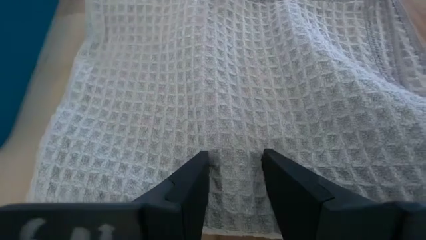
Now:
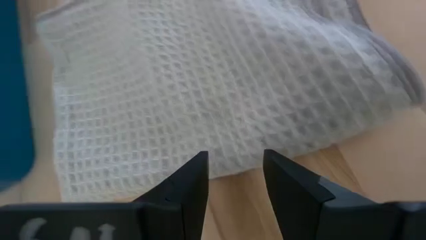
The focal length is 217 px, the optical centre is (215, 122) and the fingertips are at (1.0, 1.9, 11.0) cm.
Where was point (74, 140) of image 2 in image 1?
[78, 126]
